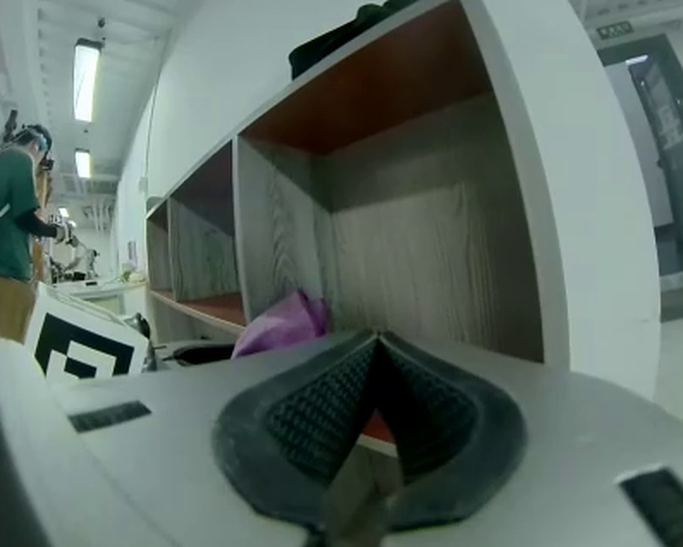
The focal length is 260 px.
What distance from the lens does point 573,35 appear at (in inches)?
4.46

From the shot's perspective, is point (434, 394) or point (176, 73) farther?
point (176, 73)

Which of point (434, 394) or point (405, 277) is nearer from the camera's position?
point (434, 394)

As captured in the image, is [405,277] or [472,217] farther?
[405,277]

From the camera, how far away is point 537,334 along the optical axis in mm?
207

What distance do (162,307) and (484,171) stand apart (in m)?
0.864

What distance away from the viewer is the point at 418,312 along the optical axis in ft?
0.946

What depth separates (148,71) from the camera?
1654mm

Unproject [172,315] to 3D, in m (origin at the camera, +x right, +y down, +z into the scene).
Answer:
(-0.502, 0.145, 0.745)

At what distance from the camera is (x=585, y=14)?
837 millimetres

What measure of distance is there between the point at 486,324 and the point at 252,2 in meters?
0.925

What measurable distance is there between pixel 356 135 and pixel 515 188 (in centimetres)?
19.1

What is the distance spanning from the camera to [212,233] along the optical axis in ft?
1.735

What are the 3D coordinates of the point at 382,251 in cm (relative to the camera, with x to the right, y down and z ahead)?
(4.9, -2.5, 30.6)

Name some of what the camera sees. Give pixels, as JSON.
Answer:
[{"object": "side panel", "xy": [549, 147]}]

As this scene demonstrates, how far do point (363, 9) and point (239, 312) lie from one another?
1.289ft

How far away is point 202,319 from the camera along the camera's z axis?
382 mm

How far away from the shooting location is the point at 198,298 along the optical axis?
0.513 m
